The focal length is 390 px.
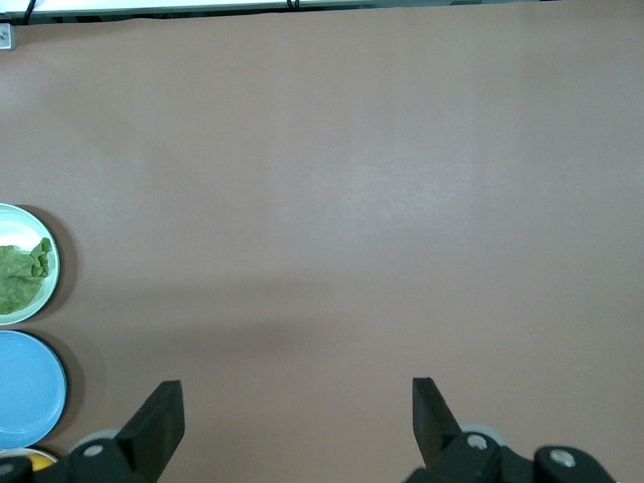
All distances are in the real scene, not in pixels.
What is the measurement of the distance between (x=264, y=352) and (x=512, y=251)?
1.442ft

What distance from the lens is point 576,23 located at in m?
0.617

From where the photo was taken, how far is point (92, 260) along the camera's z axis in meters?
0.648

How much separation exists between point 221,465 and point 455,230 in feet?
1.810

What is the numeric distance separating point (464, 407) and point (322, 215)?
0.392 metres

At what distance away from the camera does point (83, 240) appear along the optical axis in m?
0.648

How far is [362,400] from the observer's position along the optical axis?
64.2 cm

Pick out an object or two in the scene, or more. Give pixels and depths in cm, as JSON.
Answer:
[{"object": "lettuce", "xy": [20, 274], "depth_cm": 63.9}]

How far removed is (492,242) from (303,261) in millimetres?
309

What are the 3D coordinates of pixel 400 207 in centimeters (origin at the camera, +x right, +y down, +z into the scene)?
(12.4, -5.7, 63.3)

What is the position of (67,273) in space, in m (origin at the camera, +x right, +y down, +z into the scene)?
(-0.432, 0.051, 0.650)

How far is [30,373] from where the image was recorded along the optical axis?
0.652 metres

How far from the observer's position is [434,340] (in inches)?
25.07

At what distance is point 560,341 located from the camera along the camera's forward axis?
0.631m

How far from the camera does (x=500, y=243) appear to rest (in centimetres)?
63.0
